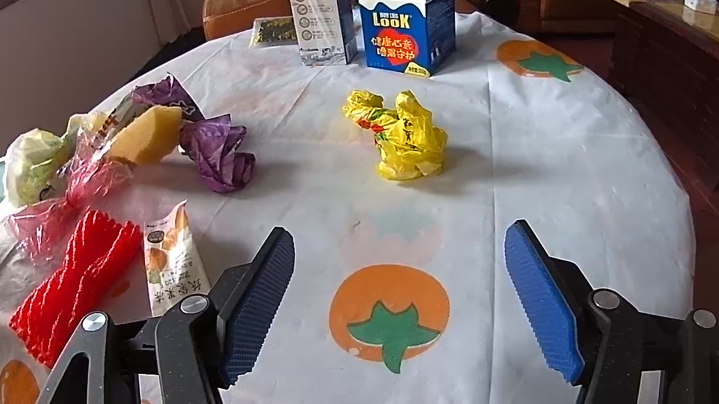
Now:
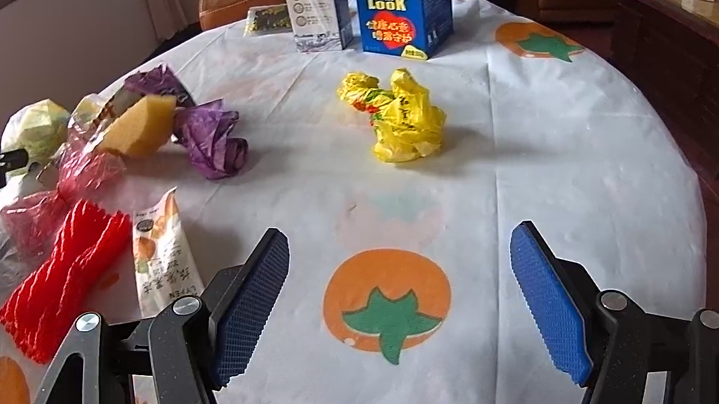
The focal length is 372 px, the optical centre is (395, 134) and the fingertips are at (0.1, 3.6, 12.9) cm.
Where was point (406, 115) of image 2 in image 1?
[410, 136]
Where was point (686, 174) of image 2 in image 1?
[678, 195]
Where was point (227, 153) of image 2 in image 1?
[235, 168]
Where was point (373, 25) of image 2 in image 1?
[378, 42]
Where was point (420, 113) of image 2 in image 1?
[423, 134]
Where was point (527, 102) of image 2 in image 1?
[526, 122]
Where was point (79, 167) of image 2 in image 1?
[87, 174]
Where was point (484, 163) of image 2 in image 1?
[482, 182]
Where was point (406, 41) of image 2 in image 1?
[409, 58]
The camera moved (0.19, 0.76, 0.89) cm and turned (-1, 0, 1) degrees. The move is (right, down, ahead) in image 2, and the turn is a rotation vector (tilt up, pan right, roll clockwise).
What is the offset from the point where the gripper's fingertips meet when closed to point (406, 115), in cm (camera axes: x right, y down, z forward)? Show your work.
Match in image 1: (410, 136)
Lens distortion: small
With the camera's turn undone = (410, 136) rotated by (1, 0, -1) degrees = (410, 129)
Disparity in y = 129 - 115 = 14 px
Pixels from centre = 129 - 134 = -5 px
Depth = (focal length * move down - pixels from centre * move ahead) / disparity = (372 * 0.76 - (-5) * 0.89) / 14 = (282.72 - (-4.45)) / 14 = 287.17 / 14 = 20.5 cm
Right of the camera = (x - centre x) * depth / focal length = (406 - 395) * 20.5 / 372 = 0.6 cm
Down from the camera = (y - centre y) * depth / focal length = (115 - 134) * 20.5 / 372 = -1.0 cm
From the fingertips = (right, down, depth) - fingertips = (0.6, -1.0, 20.5) - (0.1, 3.6, 12.9) = (0.5, -4.6, 7.6) cm
If I closed now, would that point be between the fingertips? no
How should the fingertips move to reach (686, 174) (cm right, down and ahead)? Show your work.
Match in image 1: (678, 195)
Lens distortion: too large to triangulate
Depth by eye ~ 16.8 cm
Right of the camera ~ 17.1 cm
Down from the camera ~ 2.4 cm
From the fingertips = (right, down, depth) - fingertips = (17.1, 2.4, 16.8) - (0.1, 3.6, 12.9) = (17.0, -1.2, 3.9) cm
If I closed now, would that point be between the fingertips? no
